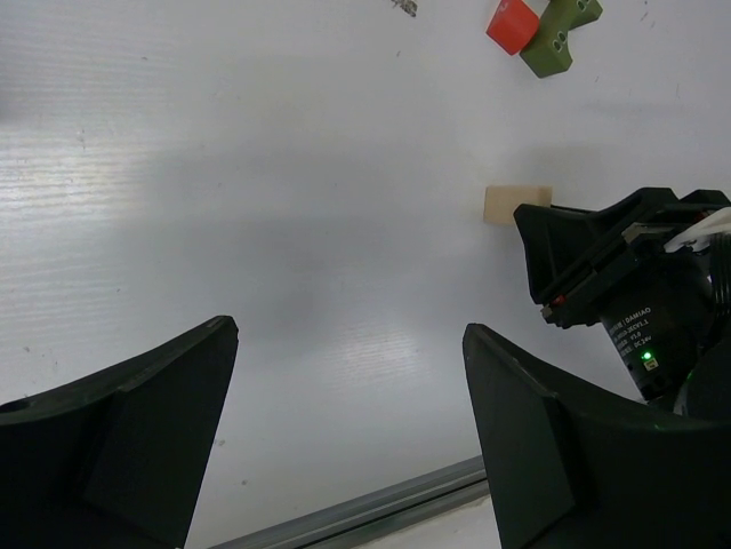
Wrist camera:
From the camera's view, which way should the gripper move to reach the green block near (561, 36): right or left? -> right
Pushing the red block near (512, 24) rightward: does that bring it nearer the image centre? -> no
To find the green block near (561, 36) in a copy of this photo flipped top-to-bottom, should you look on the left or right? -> right
